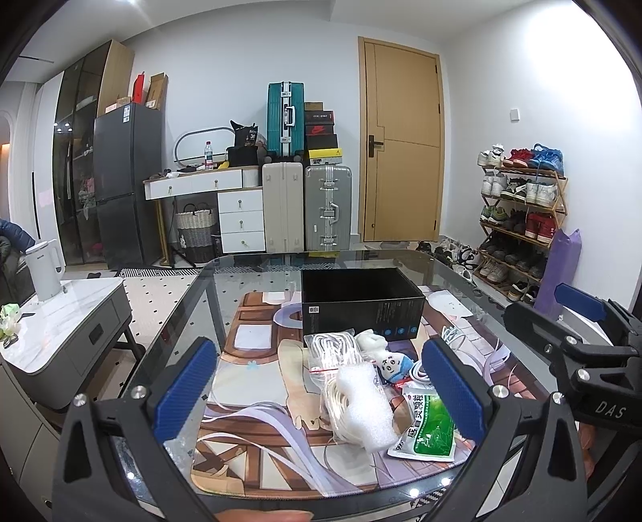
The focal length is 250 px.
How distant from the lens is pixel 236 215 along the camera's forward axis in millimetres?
1734

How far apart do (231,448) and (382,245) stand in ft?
7.390

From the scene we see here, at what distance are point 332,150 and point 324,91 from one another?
0.727 meters

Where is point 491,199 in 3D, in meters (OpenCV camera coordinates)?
(1.345, -0.524, 1.534)

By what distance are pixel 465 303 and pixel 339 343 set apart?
321 millimetres

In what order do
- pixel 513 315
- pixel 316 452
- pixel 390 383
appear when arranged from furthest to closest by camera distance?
pixel 390 383 → pixel 316 452 → pixel 513 315

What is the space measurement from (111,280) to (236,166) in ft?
4.047

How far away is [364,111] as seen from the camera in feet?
6.387

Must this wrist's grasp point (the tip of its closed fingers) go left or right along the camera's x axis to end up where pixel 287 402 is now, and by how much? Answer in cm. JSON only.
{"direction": "left", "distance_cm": 3.6}

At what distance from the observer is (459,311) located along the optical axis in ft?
1.377

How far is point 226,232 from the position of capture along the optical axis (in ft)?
5.823

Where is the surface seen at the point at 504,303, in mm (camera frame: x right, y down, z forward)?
(1182, 233, 1240)

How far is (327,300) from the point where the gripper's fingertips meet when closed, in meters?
0.313

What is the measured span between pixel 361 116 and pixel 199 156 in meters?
1.529

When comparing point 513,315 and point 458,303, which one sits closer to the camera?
point 513,315

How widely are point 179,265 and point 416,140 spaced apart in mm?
2488

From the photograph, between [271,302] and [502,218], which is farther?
[502,218]

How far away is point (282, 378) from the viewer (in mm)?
280

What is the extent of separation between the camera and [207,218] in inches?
69.36

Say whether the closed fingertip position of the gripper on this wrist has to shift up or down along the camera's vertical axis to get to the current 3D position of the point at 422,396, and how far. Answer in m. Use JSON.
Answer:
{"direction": "down", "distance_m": 0.099}

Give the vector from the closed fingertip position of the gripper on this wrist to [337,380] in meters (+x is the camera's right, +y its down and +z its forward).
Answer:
(0.017, 0.074, 0.087)

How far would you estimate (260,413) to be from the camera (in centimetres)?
22.7

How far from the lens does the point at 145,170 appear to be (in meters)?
1.581

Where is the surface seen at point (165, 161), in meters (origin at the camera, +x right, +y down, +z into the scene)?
(-1.475, -1.008, 1.873)

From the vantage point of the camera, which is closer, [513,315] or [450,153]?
[513,315]

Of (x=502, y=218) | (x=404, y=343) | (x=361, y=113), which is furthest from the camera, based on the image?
(x=361, y=113)

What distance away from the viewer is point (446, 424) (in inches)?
7.14
